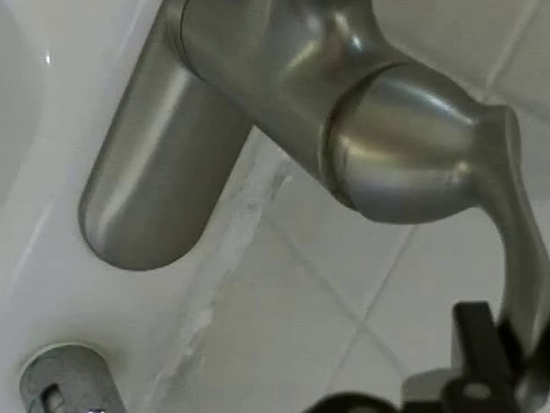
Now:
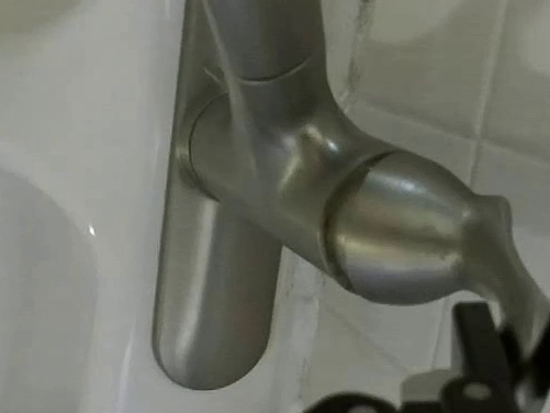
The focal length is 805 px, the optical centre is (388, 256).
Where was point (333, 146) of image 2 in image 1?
[356, 42]
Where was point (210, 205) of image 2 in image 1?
[183, 79]
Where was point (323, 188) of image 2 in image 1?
[340, 80]
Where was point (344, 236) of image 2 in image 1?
[347, 137]
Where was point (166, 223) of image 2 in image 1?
[132, 82]
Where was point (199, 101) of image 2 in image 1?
out of view
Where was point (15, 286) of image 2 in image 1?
out of view
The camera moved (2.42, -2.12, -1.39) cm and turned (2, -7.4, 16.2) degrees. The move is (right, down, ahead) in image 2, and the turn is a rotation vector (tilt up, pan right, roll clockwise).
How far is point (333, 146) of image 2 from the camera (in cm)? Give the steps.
Match in image 1: (356, 42)
Lens distortion: small
Corrected for the turn = (356, 42) rotated by (-2, 7.4, -16.2) degrees = (405, 74)
Disparity in x = 405 - 333 = 72 px
Pixels from centre = 405 - 388 = 17 px
Depth = (focal length * move right - pixels from centre * move ahead) / disparity = (805 * 2.42 - 17 * (-1.39)) / 72 = (1948.1 - (-23.63)) / 72 = 1971.73 / 72 = 27.4 cm
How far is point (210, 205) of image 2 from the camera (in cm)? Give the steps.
Match in image 1: (183, 79)
Lens distortion: small
Corrected for the turn = (183, 79) rotated by (-2, 7.4, -16.2) degrees = (255, 160)
Disparity in x = 255 - 210 = 45 px
Pixels from centre = 255 - 388 = -133 px
Depth = (focal length * move right - pixels from centre * move ahead) / disparity = (805 * 2.42 - (-133) * (-1.39)) / 45 = (1948.1 - 184.87) / 45 = 1763.23 / 45 = 39.2 cm
